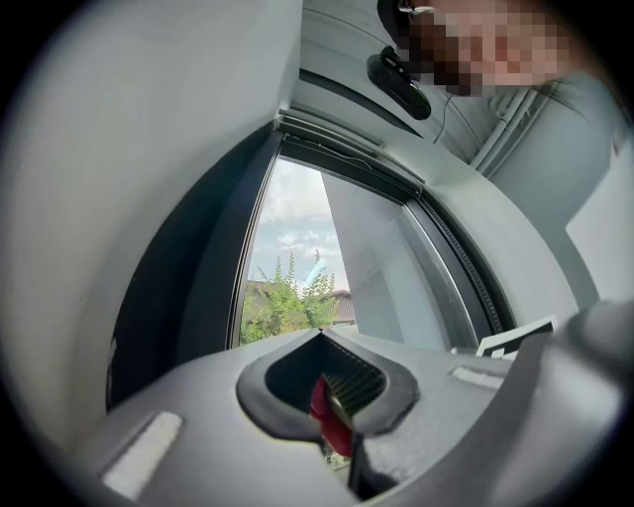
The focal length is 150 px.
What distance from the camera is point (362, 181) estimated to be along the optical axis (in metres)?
0.56

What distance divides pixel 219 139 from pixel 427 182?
2.914ft

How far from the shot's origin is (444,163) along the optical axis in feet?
1.76

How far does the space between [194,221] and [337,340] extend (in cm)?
12.8

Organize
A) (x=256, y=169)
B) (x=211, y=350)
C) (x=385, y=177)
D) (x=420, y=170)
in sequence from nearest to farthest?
(x=211, y=350) → (x=256, y=169) → (x=385, y=177) → (x=420, y=170)

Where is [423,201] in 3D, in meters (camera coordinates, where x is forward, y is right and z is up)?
(0.590, 0.491, 0.244)

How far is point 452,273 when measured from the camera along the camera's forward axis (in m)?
0.43

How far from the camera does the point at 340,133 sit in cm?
44.1

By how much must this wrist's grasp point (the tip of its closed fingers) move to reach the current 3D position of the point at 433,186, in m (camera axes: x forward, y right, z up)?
(0.490, 0.569, 0.390)

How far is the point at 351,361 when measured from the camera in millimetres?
71

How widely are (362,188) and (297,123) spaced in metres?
0.36

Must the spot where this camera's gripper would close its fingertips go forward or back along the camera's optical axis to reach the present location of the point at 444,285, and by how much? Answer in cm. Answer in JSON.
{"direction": "forward", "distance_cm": 35.1}

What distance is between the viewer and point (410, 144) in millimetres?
728

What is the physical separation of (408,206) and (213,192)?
79.1cm

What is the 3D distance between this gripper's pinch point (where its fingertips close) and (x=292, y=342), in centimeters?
3.4

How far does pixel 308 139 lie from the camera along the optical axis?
41.0 cm

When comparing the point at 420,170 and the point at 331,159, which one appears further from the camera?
the point at 420,170

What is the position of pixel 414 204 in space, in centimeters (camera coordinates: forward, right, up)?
(62.4, 46.3, 23.7)

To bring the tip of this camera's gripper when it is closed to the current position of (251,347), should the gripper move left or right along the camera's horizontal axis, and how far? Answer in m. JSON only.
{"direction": "left", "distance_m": 0.048}

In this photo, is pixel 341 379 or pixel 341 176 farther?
pixel 341 176

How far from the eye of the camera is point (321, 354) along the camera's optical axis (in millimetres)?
96

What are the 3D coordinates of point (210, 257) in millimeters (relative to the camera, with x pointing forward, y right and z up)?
(93, -76, -3)

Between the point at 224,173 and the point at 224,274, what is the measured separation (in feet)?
0.34

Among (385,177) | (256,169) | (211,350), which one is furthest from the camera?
(385,177)

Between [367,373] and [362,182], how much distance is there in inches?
25.27

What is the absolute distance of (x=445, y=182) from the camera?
1.768 ft

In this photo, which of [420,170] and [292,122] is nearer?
[292,122]
